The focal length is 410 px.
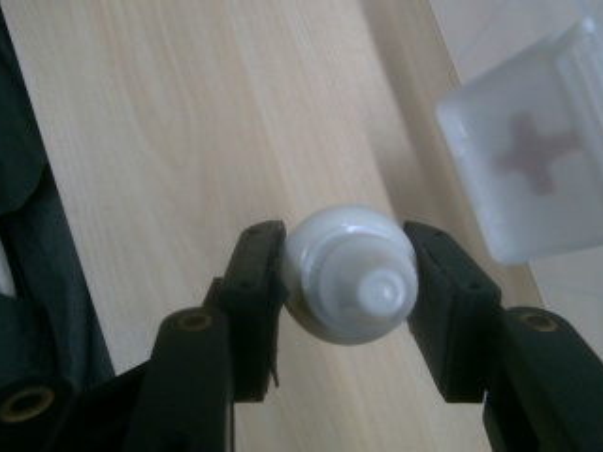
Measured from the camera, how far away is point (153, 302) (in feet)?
0.678

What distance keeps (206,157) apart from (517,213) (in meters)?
0.145

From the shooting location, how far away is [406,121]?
0.211 m

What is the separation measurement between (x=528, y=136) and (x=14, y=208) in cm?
29.0

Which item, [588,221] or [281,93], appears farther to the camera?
[281,93]

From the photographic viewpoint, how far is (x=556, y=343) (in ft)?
0.210

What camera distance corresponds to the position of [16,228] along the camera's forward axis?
28.5 centimetres

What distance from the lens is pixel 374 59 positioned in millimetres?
212

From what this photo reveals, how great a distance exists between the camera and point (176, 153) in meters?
0.210

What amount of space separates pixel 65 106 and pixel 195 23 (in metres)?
0.080

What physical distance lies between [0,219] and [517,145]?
0.997 feet

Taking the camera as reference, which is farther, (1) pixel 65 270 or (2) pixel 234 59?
(1) pixel 65 270

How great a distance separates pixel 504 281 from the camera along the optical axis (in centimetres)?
20.9

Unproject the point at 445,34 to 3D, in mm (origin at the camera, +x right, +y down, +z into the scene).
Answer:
(75, -100, 212)

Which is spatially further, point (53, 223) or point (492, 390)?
point (53, 223)

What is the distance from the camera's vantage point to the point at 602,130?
4.71 inches

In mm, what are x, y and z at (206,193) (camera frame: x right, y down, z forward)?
(-49, -17, 209)

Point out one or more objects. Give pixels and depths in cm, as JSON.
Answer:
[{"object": "small white plastic bottle", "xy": [347, 275], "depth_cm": 8.0}, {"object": "red cross", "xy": [536, 151], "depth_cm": 14.2}]
